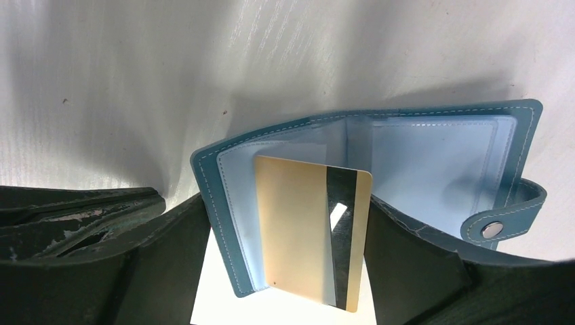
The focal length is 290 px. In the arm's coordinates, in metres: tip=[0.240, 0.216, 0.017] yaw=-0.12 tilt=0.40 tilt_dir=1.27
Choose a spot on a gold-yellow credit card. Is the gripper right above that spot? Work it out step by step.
Gold-yellow credit card: pixel (314, 196)
Spot straight below the gripper: (282, 196)
Offset right in the image ≈ 0.011 m
Offset up in the image ≈ 0.015 m
Image right, in the arm's axes = (cos(yaw), sin(yaw)) = (cos(-0.12), sin(-0.12)) = (0.993, -0.120)
Image up, in the arm's axes = (-sin(yaw), cos(yaw)) = (0.120, 0.993)
Move = offset right · image right + offset up · image up = 0.011 · (0.993, -0.120) + 0.015 · (0.120, 0.993) = (0.013, 0.014) m
New position = tip + move = (0.240, 0.216) + (0.013, 0.014) = (0.253, 0.230) m
Length of the move = √(0.013² + 0.014²) = 0.019 m
Lined up (within 0.02 m)? 0.019 < 0.02, so yes
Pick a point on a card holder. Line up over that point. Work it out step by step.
Card holder: pixel (442, 155)
Spot straight below the gripper: (282, 196)
Offset right in the image ≈ 0.077 m
Offset up in the image ≈ 0.022 m
Image right, in the arm's axes = (cos(yaw), sin(yaw)) = (cos(-0.12), sin(-0.12)) = (0.993, -0.120)
Image up, in the arm's axes = (-sin(yaw), cos(yaw)) = (0.120, 0.993)
Move = offset right · image right + offset up · image up = 0.077 · (0.993, -0.120) + 0.022 · (0.120, 0.993) = (0.079, 0.013) m
New position = tip + move = (0.240, 0.216) + (0.079, 0.013) = (0.319, 0.229) m
Length of the move = √(0.079² + 0.013²) = 0.080 m
Already lined up (within 0.02 m)? 0.080 ≥ 0.02, so no
